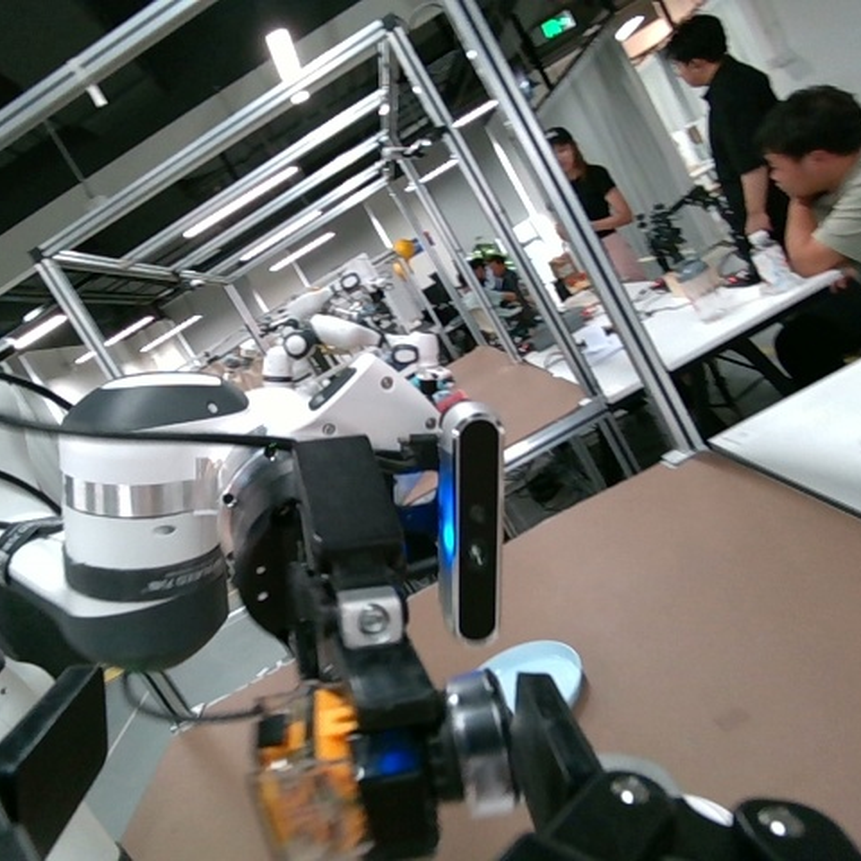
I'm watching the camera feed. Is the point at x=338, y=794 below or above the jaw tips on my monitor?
The point at x=338, y=794 appears below the jaw tips in the image.

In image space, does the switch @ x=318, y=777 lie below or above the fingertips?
In the photo, the switch @ x=318, y=777 is below the fingertips.

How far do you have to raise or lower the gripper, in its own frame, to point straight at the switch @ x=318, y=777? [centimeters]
The TCP, moving up or down in the gripper's own frame to center on the switch @ x=318, y=777, needs to go 8.0 centimeters down.

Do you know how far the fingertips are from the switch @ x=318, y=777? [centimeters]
The fingertips are 11.8 centimeters from the switch @ x=318, y=777.

